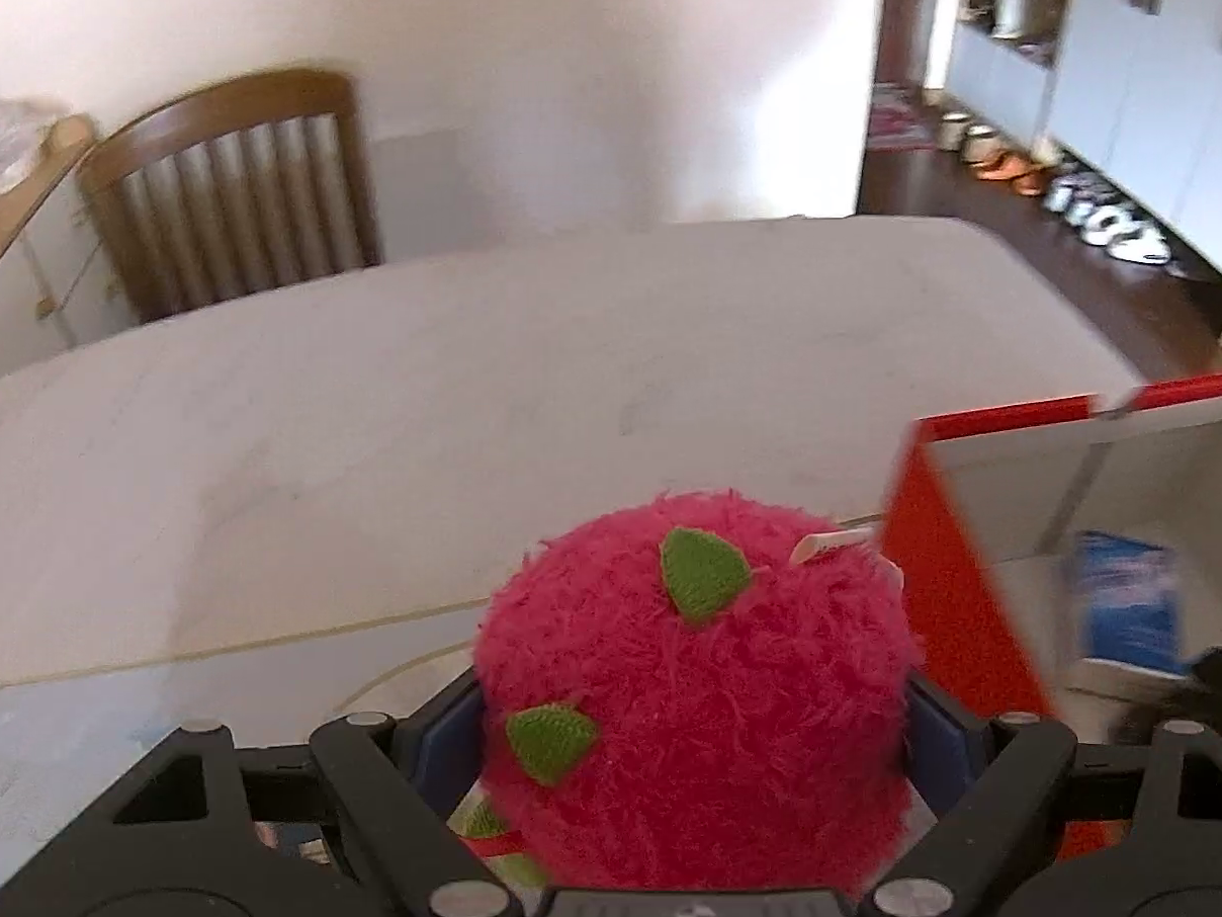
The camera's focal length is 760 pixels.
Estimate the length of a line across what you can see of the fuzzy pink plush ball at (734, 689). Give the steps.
Real span ~ 6.9 cm
Endpoints: (482, 688), (904, 691)
Span in pixels = sqrt((904 - 482)**2 + (691 - 688)**2) = 422 px
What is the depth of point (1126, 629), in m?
0.293
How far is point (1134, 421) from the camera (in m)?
0.282
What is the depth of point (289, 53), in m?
0.862
